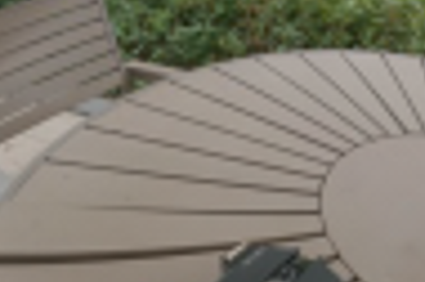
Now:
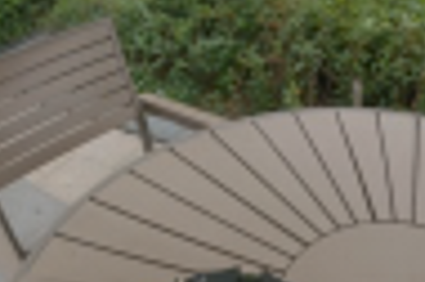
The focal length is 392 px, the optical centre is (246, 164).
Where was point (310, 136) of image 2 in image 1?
[319, 69]
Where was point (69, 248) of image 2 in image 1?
[60, 170]
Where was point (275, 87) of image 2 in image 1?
hidden
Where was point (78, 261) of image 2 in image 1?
[71, 182]
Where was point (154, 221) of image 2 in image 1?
[159, 139]
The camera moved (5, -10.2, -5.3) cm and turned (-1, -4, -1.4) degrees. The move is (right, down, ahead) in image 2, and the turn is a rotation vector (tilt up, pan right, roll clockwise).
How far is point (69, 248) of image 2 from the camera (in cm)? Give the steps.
Same point in image 1: (60, 170)
Lens distortion: too large to triangulate
Depth by eye ≈ 41.8 cm
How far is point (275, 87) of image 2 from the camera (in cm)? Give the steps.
Same point in image 1: hidden, so can't triangulate
Depth by eye ≈ 200.0 cm
